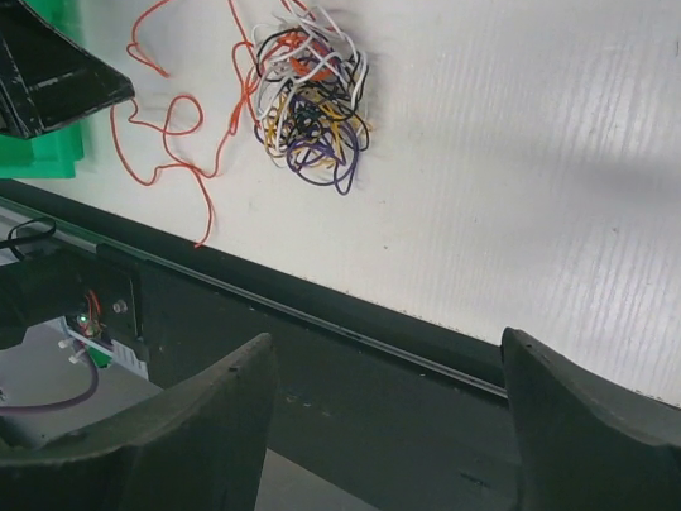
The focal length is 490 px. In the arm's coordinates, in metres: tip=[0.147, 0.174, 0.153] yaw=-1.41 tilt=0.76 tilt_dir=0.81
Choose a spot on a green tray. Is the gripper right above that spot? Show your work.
Green tray: pixel (52, 154)
Going straight down, the gripper lands at: (523, 244)
Gap right in the image ≈ -0.390 m
Gap up in the image ≈ 0.040 m
Image right, in the arm's axes = (cos(yaw), sin(yaw)) = (cos(-1.41), sin(-1.41)) = (0.160, -0.987)
Image up, in the arm's axes = (-sin(yaw), cos(yaw)) = (0.987, 0.160)
Move = gap right * image right + gap up * image up = -0.390 * (0.160, -0.987) + 0.040 * (0.987, 0.160) = (-0.023, 0.391) m
Target = tip + move = (0.147, 0.174) + (-0.023, 0.391) = (0.124, 0.565) m
Length of the move = sqrt((-0.023)^2 + 0.391^2) = 0.392 m
Lined up (within 0.02 m)? 0.392 >= 0.02, so no
